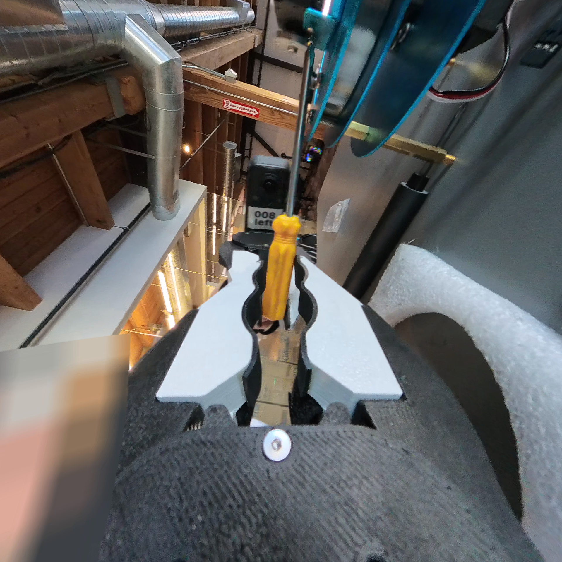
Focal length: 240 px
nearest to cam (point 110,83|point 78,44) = Point 78,44.
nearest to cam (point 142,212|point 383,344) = Point 383,344.
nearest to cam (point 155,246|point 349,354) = Point 349,354.
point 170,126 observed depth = 8.0 feet.
